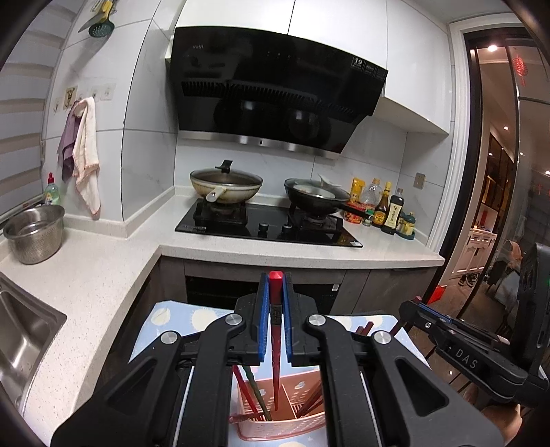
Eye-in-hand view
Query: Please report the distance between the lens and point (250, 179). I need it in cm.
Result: Roughly 88.5cm.
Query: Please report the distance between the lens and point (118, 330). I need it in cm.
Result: Roughly 30.7cm.
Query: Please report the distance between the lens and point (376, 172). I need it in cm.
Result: Roughly 126.1cm.
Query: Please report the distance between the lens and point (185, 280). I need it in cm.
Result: Roughly 69.1cm.
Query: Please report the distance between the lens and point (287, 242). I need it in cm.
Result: Roughly 78.9cm.
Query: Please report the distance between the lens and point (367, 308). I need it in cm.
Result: Roughly 88.2cm.
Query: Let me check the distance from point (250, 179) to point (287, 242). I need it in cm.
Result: Roughly 31.4cm.
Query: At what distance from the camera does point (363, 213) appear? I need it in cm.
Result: Roughly 70.9cm.
